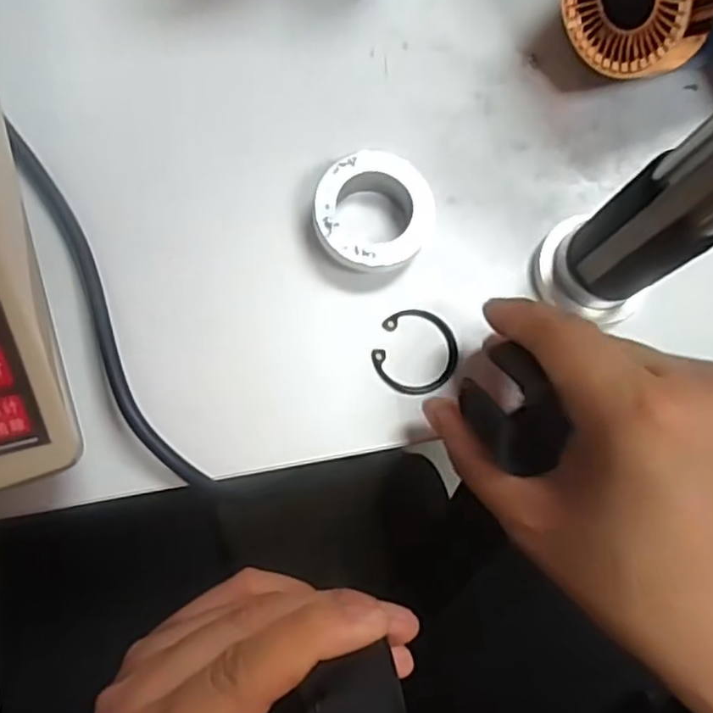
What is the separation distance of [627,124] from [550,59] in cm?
4.6

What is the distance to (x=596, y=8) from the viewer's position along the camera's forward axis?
0.29 metres

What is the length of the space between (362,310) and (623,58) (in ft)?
0.48

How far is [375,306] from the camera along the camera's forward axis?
294mm

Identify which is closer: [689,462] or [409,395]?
[689,462]

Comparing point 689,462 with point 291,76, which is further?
point 291,76

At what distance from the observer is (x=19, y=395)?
20.9 centimetres

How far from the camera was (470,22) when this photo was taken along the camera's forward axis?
1.096ft

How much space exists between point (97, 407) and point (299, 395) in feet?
0.27

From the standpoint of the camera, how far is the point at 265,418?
280 millimetres

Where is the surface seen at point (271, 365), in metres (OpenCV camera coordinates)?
(-0.036, 0.005, 0.286)

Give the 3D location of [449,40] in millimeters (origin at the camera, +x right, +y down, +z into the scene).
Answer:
(42, -142, 330)

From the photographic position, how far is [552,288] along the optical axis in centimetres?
30.2

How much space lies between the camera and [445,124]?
1.043 feet

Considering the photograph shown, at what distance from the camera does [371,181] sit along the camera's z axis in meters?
0.29

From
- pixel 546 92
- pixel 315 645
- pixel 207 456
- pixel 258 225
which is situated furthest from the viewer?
pixel 546 92

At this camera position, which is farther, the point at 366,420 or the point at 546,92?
the point at 546,92

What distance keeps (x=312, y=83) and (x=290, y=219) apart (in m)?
0.07

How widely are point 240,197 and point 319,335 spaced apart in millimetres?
68

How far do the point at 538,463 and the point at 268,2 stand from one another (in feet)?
0.78

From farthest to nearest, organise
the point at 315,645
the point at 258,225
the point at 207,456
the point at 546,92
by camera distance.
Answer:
the point at 546,92, the point at 258,225, the point at 207,456, the point at 315,645

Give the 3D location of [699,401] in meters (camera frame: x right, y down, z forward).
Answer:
(0.097, 0.013, 0.197)

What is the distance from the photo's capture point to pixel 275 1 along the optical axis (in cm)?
32.3
